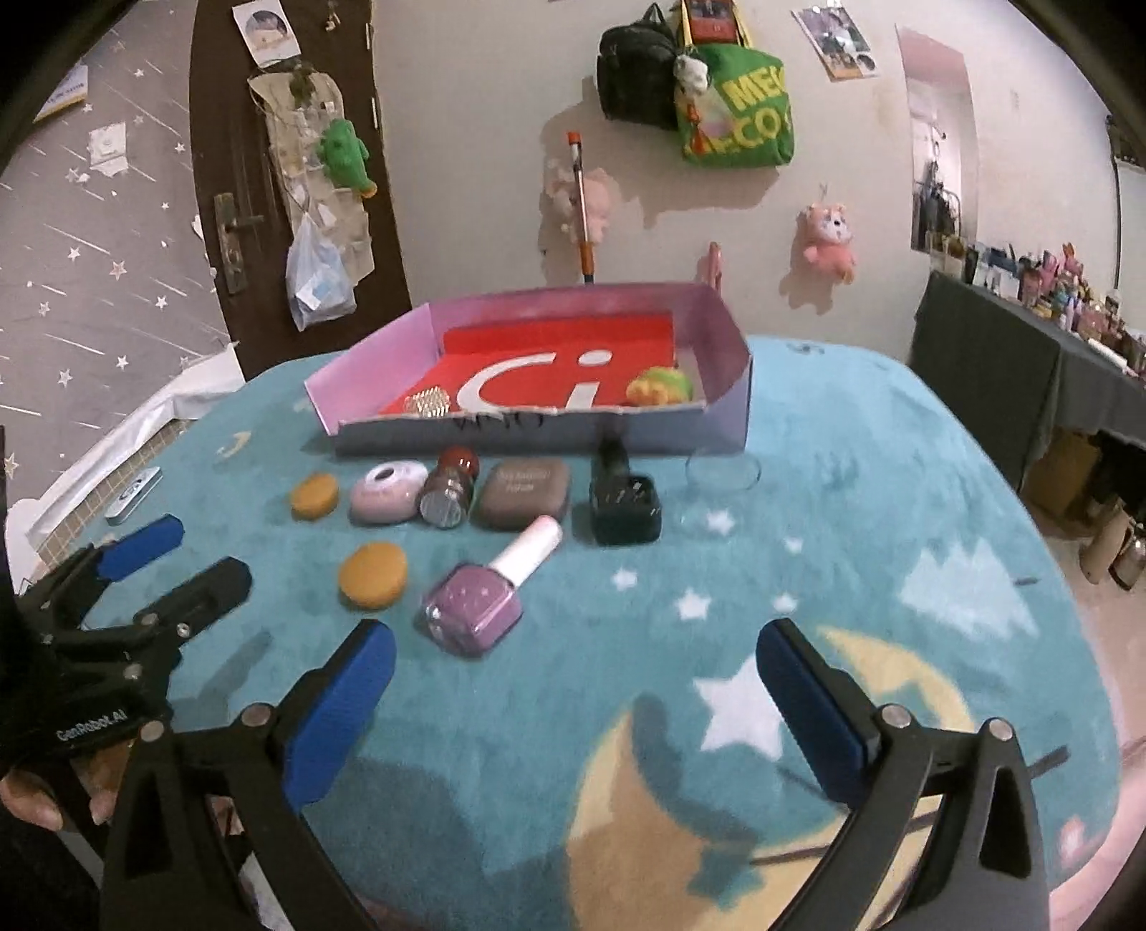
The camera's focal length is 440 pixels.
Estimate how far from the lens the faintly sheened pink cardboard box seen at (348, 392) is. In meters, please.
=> 0.332m.
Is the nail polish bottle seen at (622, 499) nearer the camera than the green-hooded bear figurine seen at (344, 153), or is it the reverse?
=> The nail polish bottle.
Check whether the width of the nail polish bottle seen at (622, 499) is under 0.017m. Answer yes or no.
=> No.
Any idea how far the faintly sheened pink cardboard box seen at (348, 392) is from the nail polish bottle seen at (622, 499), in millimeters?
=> 262mm.
